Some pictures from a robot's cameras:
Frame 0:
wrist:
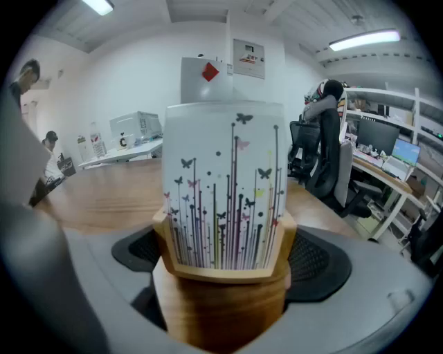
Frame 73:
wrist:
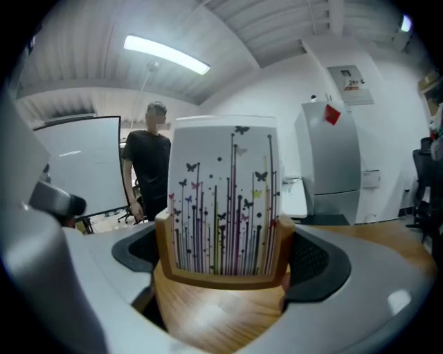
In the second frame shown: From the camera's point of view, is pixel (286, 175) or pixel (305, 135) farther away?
Pixel (286, 175).
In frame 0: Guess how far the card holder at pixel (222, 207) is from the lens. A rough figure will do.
About 8 centimetres.
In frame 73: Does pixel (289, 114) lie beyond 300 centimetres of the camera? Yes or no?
No.
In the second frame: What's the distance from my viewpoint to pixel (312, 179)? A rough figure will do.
About 83 centimetres.
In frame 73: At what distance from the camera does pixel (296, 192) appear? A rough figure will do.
About 77 centimetres.
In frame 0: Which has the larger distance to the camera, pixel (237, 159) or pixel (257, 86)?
Pixel (257, 86).
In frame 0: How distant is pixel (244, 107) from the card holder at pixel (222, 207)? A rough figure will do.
About 8 centimetres.
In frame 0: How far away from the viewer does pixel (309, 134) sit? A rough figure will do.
About 117 centimetres.
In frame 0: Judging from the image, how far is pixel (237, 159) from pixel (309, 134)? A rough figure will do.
About 173 centimetres.
